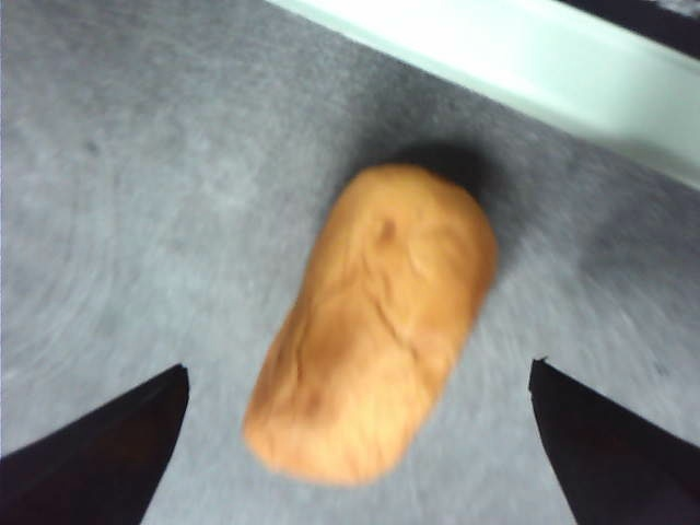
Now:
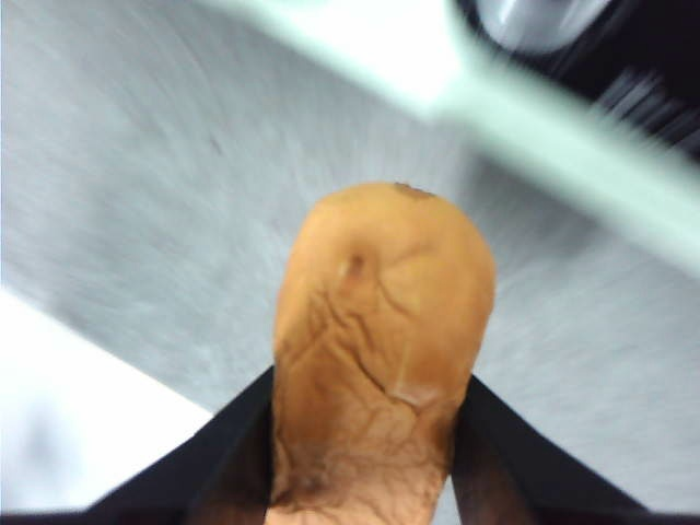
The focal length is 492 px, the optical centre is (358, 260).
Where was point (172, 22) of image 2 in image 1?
out of view
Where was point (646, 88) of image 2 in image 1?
out of view
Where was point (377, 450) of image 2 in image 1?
moved
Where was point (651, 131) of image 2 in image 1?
out of view
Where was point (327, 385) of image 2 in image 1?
moved
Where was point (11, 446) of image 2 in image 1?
out of view
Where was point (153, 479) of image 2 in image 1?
on the gripper
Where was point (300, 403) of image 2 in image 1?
moved
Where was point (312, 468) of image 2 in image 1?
moved
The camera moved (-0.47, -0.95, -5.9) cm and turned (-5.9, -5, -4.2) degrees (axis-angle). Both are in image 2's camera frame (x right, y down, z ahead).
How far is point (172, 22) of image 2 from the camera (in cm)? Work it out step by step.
Match in image 1: out of view, so can't triangulate
Estimated depth ≈ 21.5 cm
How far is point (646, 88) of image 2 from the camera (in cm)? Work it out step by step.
Match in image 1: out of view, so can't triangulate
Estimated depth ≈ 12.9 cm
